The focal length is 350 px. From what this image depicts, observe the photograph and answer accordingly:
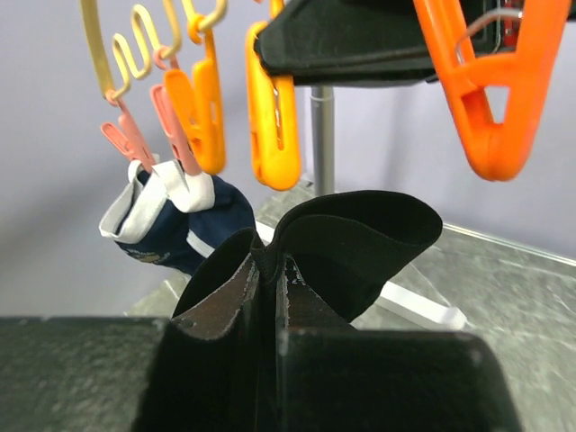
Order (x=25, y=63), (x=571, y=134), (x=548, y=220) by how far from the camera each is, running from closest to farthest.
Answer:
1. (x=25, y=63)
2. (x=571, y=134)
3. (x=548, y=220)

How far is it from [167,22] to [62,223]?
253 mm

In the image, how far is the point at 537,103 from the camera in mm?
78

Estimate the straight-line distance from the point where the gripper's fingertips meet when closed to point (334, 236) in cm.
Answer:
2.9

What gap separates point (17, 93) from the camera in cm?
30.5

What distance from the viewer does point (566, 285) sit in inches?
18.28

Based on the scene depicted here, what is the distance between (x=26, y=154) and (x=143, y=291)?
22.9cm

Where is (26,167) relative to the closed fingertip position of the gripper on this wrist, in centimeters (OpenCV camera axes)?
(-23.8, -6.5, 17.7)

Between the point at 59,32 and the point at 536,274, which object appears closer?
the point at 59,32

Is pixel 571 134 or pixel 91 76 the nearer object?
pixel 91 76

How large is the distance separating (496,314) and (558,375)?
84mm

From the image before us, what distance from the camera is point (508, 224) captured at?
0.579 m

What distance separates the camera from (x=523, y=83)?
0.077 metres

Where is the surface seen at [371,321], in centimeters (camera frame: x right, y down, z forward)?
(10.4, 12.7, 43.2)

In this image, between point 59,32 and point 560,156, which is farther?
point 560,156

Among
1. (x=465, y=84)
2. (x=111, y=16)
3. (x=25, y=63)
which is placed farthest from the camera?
(x=111, y=16)

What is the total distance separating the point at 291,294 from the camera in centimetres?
9.6

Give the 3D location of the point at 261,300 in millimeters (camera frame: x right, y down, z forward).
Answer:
(-7, 23, 97)

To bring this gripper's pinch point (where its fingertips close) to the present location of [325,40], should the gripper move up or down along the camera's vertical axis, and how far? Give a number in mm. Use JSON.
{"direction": "up", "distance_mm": 79}

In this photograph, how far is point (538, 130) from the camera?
19.25 inches

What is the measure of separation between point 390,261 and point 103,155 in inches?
13.62

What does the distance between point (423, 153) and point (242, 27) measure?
353 millimetres

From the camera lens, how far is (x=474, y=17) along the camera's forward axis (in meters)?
0.118

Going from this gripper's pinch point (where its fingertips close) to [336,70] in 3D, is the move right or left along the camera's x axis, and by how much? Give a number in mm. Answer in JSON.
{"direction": "right", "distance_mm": 23}

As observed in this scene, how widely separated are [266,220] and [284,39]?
1.657 ft

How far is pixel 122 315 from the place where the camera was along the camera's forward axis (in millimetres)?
460

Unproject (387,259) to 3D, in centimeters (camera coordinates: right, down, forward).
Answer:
(4.6, 1.9, 16.2)
